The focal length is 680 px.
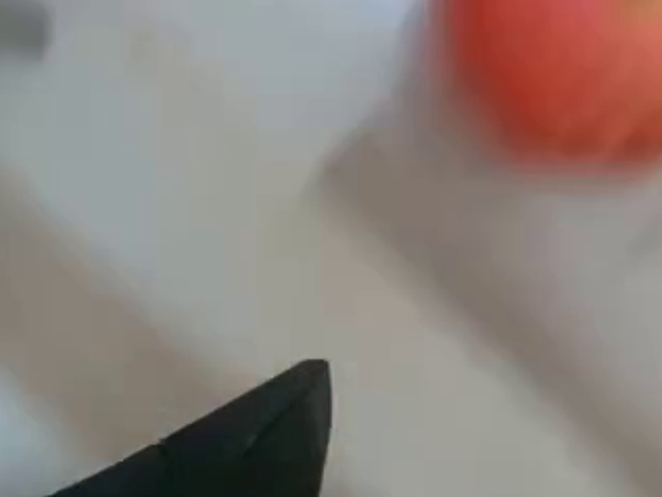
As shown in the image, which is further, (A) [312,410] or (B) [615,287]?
(B) [615,287]

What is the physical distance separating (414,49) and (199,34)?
54 mm

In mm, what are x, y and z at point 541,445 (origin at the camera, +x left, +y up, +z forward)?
(-63, -59, 193)

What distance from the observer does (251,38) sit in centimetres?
18.0

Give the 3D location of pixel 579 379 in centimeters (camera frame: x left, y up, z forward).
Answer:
(-7.4, -3.9, 19.2)

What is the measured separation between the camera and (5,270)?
182mm

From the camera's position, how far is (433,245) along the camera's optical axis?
0.19m

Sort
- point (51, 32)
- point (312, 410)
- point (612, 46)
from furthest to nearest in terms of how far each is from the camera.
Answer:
1. point (51, 32)
2. point (612, 46)
3. point (312, 410)

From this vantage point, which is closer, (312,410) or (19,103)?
(312,410)

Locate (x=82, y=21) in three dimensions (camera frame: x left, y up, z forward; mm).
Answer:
(57, 54, 178)

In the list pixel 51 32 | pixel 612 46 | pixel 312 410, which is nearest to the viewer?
pixel 312 410

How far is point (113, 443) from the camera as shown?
18.8 centimetres

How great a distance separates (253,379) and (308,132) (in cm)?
6.7

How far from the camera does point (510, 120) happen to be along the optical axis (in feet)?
0.41

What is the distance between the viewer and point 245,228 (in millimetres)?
184

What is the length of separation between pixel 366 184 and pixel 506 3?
0.07m

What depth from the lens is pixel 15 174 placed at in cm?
18.0

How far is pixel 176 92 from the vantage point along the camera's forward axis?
18.0 centimetres

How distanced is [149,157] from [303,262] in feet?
0.15

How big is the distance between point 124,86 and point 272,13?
4.0 cm

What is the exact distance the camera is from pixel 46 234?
0.597 feet

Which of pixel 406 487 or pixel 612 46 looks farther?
pixel 406 487

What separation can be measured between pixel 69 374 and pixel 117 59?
0.08m
